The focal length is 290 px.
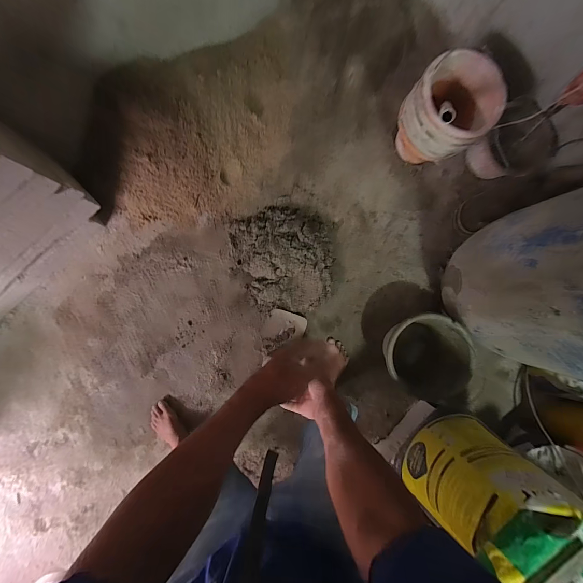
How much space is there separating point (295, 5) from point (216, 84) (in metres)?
0.457

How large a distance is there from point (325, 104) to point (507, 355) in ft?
3.547

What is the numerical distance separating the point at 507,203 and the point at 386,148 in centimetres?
50.8

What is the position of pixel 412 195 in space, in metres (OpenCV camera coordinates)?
(0.468, -0.375, 1.148)

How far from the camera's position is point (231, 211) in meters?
1.105

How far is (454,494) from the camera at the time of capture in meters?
0.712

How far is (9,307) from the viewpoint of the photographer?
1027 millimetres

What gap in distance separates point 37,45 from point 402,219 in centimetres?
117.7

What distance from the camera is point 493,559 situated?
1.843 ft

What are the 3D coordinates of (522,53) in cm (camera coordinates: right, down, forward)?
(72.8, -75.1, 93.4)

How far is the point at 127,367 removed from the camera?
1.091m

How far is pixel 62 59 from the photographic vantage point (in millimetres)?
760

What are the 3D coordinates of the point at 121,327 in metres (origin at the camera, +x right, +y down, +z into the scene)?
(-0.635, 0.135, 1.097)

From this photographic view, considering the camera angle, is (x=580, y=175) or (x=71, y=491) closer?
(x=580, y=175)

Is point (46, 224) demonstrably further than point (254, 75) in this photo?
No

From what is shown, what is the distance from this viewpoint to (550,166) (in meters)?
1.047

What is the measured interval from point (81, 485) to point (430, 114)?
67.59 inches

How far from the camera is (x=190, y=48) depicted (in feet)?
3.218

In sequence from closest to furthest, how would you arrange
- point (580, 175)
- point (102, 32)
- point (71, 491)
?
point (102, 32), point (580, 175), point (71, 491)

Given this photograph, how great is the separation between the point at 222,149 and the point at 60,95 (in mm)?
463

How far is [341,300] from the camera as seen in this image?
113.7 cm

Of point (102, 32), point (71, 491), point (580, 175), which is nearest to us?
point (102, 32)

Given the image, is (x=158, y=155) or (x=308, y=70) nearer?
(x=158, y=155)
